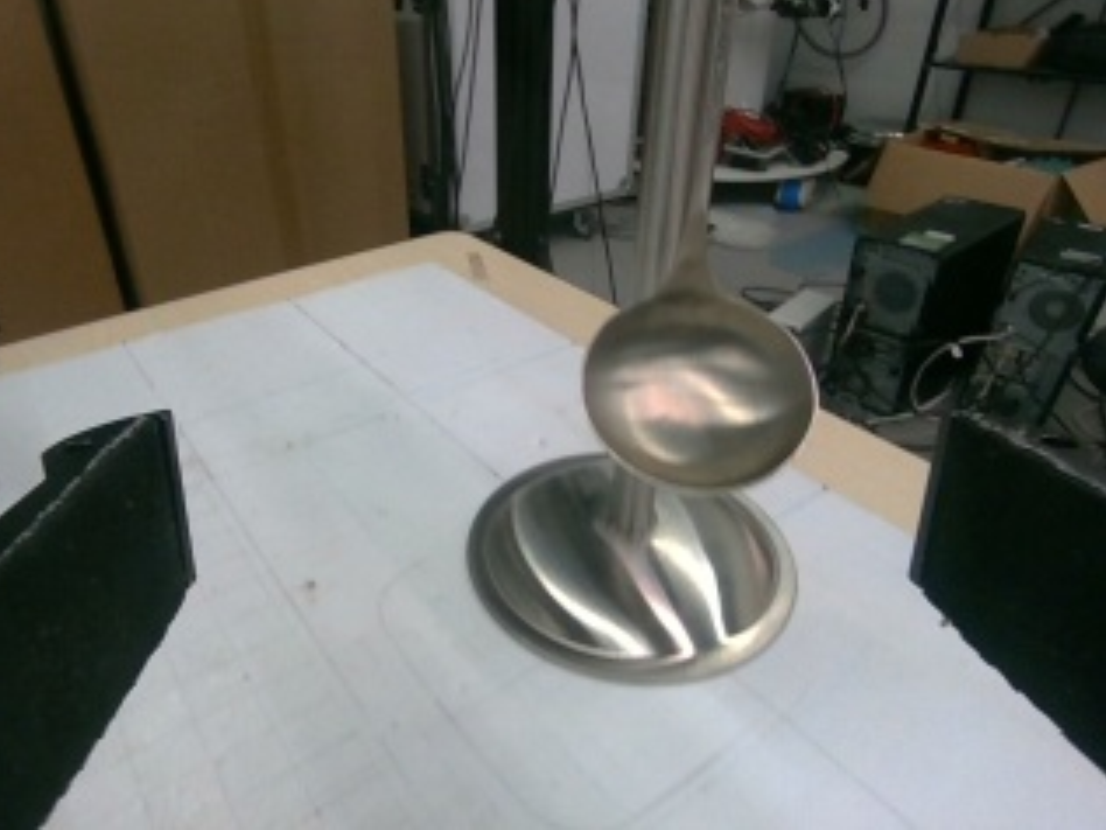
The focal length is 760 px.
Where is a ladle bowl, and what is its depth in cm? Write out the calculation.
Position in the image: (698, 393)
Edges: (637, 304), (766, 478)
Size in pixels = √((766 - 637)² + (478 - 304)²) = 217 px
Actual size ≈ 7.0 cm
Distance from the camera = focal length × actual size / size in pixels = 760 × 7.0 / 217 = 24.5 cm
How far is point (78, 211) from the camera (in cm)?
166.9
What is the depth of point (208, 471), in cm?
41.6
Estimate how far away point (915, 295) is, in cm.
146.6
